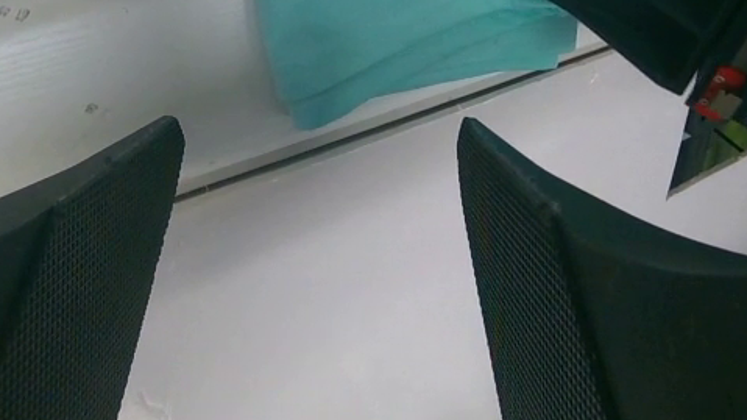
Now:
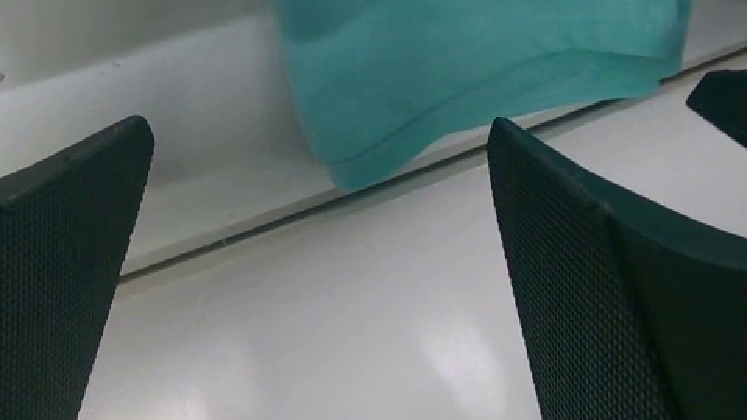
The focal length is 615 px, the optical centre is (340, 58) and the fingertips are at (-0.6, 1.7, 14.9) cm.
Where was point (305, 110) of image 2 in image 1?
[274, 53]
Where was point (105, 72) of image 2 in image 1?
[115, 17]
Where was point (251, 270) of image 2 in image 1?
[228, 216]
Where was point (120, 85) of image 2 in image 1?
[127, 29]
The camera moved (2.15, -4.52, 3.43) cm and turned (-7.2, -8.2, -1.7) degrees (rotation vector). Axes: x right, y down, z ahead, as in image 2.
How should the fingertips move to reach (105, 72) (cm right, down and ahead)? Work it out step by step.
Same point in image 1: (115, 17)
Lens distortion: small
Without the rotation = (115, 17) rotated by (7.2, 8.2, 1.7) degrees = (210, -64)
Parallax in y = -64 - 72 = -136 px
Pixels from centre = -64 - 58 = -122 px
Depth = (focal length * move down - pixels from centre * move ahead) / parallax = (615 * (-4.52) - (-122) * 3.43) / (-136) = (-2779.8 - (-418.46)) / (-136) = -2361.34 / (-136) = 17.4 cm
Right of the camera = (x - centre x) * depth / focal length = (105 - 340) * 17.4 / 615 = -6.6 cm
Down from the camera = (y - centre y) * depth / focal length = (72 - 58) * 17.4 / 615 = 0.4 cm
Offset = (right, down, depth) - fingertips = (-6.6, 0.4, 17.4) - (-0.6, 1.7, 14.9) = (-6.0, -1.3, 2.5) cm
Between the fingers? no
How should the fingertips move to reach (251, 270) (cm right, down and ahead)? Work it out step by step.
Same point in image 1: (228, 216)
Lens distortion: small
Without the rotation = (228, 216) rotated by (7.2, 8.2, 1.7) degrees = (316, 132)
Parallax in y = 132 - 270 = -138 px
Pixels from centre = 132 - 58 = 74 px
Depth = (focal length * move down - pixels from centre * move ahead) / parallax = (615 * (-4.52) - 74 * 3.43) / (-138) = (-2779.8 - 253.82) / (-138) = -3033.62 / (-138) = 22.0 cm
Right of the camera = (x - centre x) * depth / focal length = (251 - 340) * 22.0 / 615 = -3.2 cm
Down from the camera = (y - centre y) * depth / focal length = (270 - 58) * 22.0 / 615 = 7.6 cm
Offset = (right, down, depth) - fingertips = (-3.2, 7.6, 22.0) - (-0.6, 1.7, 14.9) = (-2.6, 5.9, 7.1) cm
Between the fingers? no
